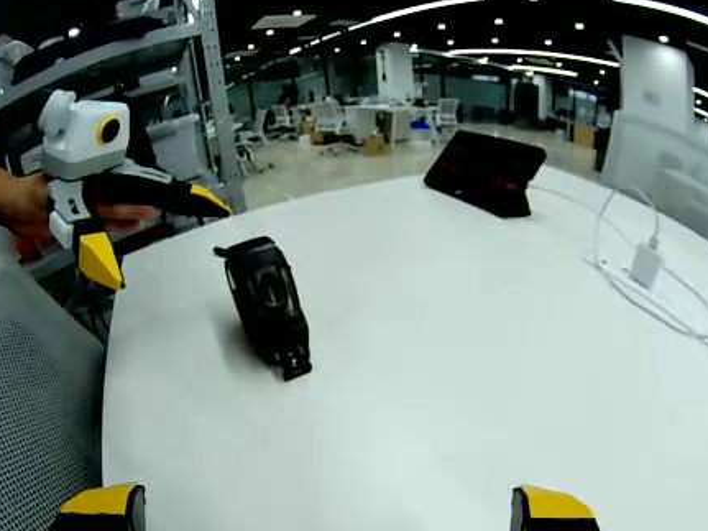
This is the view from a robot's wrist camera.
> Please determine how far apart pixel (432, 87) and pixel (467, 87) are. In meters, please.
About 0.607 m.
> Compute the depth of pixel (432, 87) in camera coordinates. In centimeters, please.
About 547.2 cm.
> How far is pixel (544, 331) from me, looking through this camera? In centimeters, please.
About 27.5 cm.
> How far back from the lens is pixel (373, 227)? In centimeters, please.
About 47.2 cm.
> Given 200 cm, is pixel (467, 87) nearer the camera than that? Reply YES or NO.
NO.
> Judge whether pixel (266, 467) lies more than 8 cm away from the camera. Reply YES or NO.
YES.
